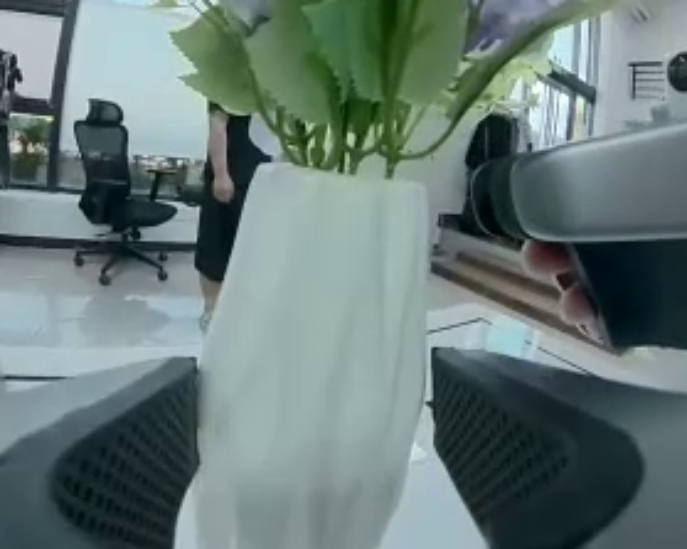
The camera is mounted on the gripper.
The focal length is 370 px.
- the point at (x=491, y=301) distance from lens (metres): 3.043
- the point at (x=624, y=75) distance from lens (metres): 5.336
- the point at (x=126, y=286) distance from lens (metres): 2.161
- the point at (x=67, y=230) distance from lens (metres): 2.388
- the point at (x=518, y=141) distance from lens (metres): 3.818
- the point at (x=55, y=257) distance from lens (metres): 2.252
